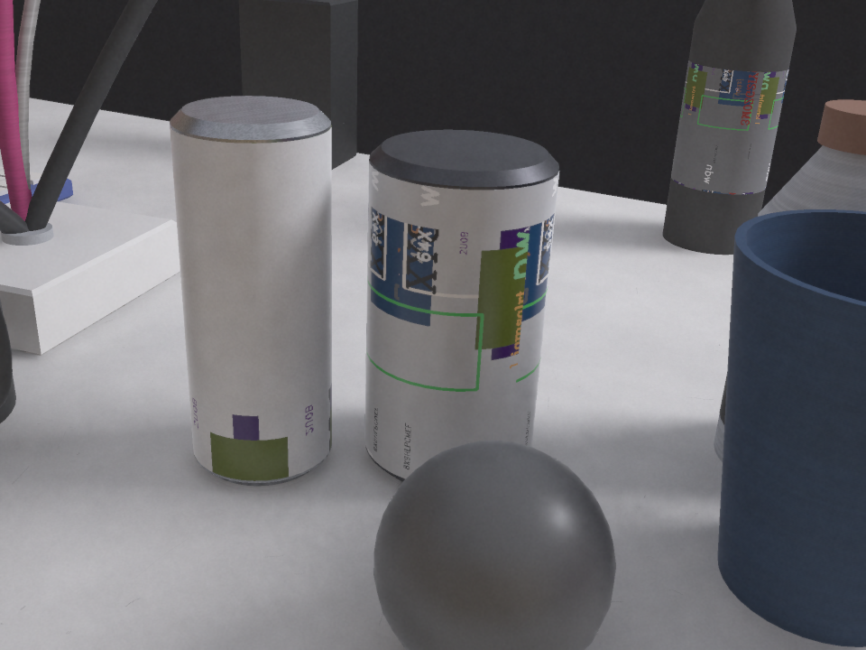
Which lies at the greater depth: the can @ (455, 292) or the ball @ (494, 553)?
can

Of the point at (217, 218) and the point at (87, 283), which lies nearer to the camera?
point at (217, 218)

I need to know which is nearer the camera, the point at (684, 388) or the point at (540, 311).
point at (540, 311)

